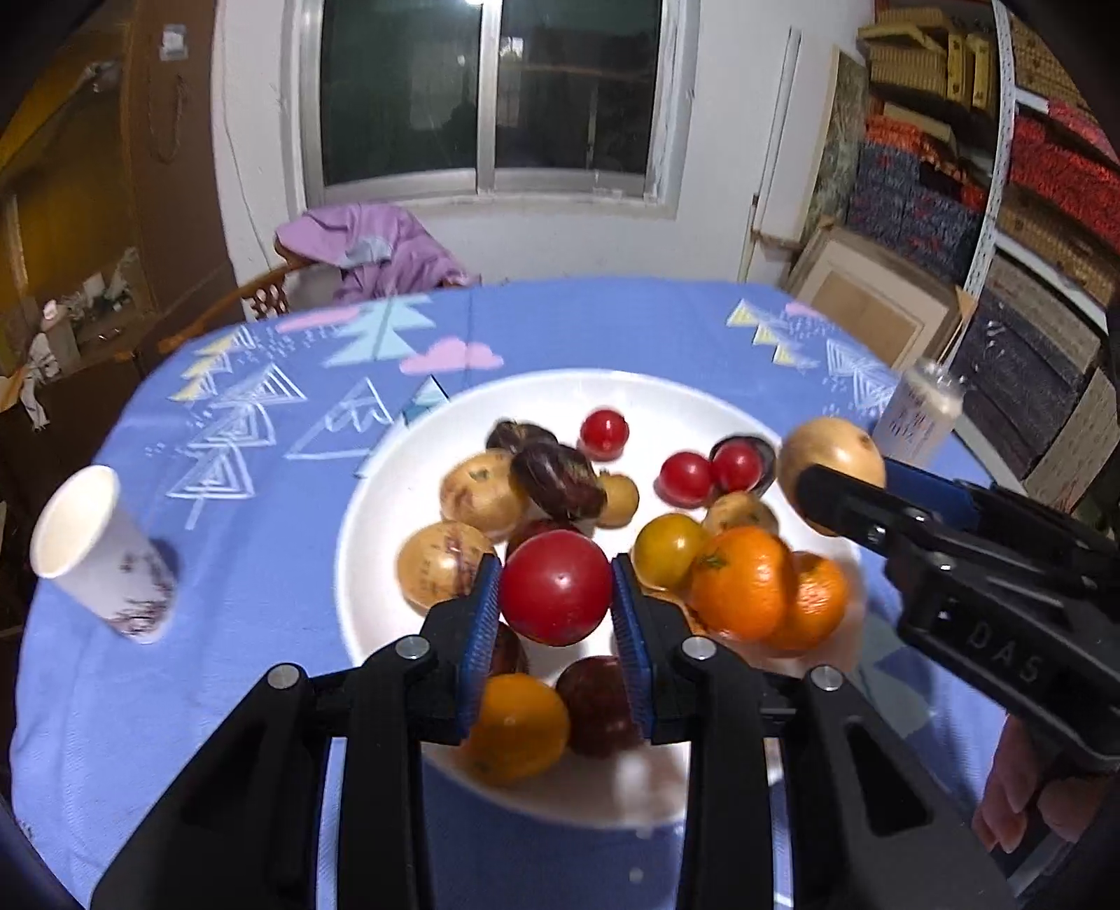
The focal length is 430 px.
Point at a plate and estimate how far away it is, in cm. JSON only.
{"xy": [639, 788], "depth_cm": 12.2}
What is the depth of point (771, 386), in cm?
35.8
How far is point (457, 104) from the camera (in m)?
0.92
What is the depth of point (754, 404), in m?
0.34
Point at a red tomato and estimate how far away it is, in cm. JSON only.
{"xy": [554, 589], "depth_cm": 10.3}
